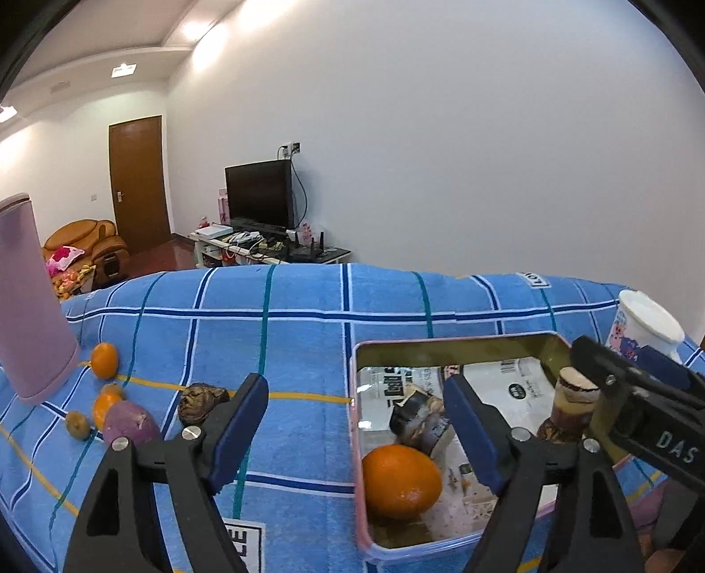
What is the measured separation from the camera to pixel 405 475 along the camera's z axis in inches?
4.32

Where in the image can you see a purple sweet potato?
[129, 423]

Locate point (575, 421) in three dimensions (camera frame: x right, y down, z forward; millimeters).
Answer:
(152, 88, 121)

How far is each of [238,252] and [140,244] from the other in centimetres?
303.1

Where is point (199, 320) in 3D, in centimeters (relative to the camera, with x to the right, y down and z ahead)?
(-15.6, 3.2, 24.5)

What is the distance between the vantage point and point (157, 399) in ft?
0.608

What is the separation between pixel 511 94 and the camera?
77.6 cm

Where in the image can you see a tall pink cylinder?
[22, 300]

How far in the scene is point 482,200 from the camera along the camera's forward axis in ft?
3.437

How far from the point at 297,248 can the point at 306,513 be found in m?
1.448

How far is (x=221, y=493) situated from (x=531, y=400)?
25.5 cm

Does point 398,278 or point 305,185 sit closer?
point 398,278

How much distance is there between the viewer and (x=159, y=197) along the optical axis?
333.2cm

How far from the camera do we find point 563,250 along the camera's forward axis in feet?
2.872

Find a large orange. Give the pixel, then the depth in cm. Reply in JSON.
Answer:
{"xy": [400, 481], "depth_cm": 10.7}

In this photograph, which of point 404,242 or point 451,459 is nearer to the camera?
point 451,459

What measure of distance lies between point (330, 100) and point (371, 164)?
1.633 feet

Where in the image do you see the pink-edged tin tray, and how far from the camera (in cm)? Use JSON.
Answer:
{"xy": [440, 345], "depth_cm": 20.9}

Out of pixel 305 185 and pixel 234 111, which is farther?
pixel 234 111

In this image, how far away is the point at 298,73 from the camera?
1.357m

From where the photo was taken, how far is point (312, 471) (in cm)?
14.6
